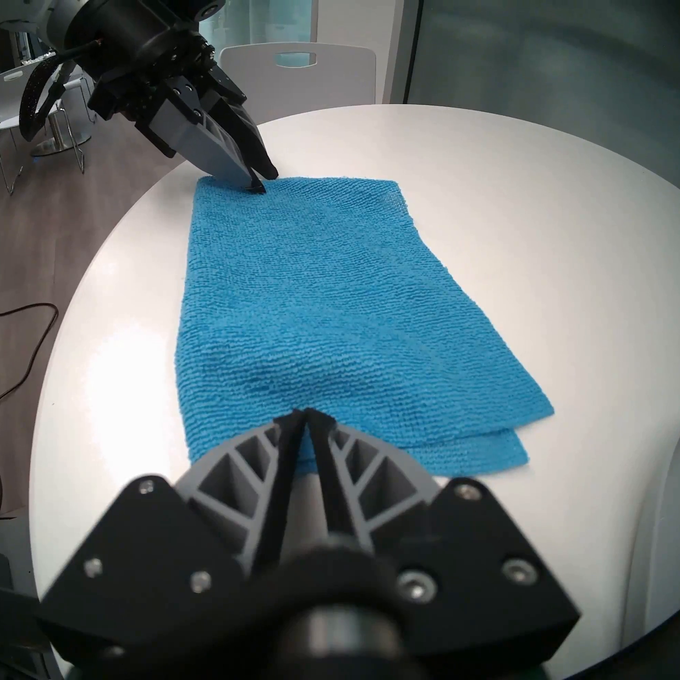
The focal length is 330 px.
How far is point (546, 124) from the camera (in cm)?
71.6
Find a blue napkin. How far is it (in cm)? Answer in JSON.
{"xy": [318, 301], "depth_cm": 16.5}
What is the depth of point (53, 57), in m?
0.150
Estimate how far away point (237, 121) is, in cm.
23.5
